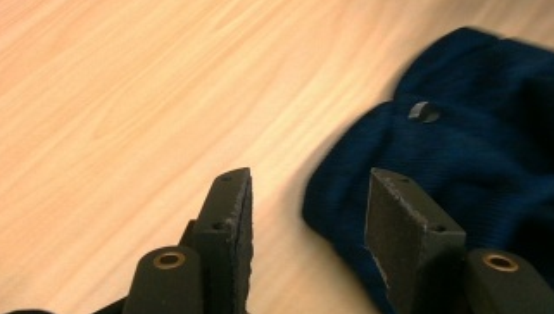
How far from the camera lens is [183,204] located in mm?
189

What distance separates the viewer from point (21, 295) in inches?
6.65

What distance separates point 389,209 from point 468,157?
10.5 cm

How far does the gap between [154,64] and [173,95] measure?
0.087ft

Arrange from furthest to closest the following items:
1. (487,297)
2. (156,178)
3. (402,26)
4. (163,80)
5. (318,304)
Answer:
(402,26), (163,80), (156,178), (318,304), (487,297)

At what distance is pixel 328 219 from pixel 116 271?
0.103 m

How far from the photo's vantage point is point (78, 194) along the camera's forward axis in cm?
19.1

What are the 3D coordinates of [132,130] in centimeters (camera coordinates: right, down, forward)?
(-8.0, -1.5, 20.8)

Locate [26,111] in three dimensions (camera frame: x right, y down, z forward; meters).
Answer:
(-0.142, -0.026, 0.213)

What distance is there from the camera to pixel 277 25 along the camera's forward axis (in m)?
0.243

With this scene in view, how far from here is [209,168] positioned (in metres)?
0.198

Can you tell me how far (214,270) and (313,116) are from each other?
148mm

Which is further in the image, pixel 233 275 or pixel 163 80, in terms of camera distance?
pixel 163 80

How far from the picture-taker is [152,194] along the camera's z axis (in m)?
0.191

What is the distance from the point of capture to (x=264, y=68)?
0.745 ft

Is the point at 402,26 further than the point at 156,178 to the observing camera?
Yes

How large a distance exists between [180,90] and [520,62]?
0.605 ft

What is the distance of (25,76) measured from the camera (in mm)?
224

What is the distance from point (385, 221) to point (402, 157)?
0.097m

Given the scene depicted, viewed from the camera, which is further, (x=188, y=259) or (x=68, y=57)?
(x=68, y=57)

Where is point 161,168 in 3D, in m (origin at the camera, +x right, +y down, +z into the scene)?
(-0.061, 0.006, 0.198)

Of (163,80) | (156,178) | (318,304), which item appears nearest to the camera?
(318,304)

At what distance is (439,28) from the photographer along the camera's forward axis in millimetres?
243
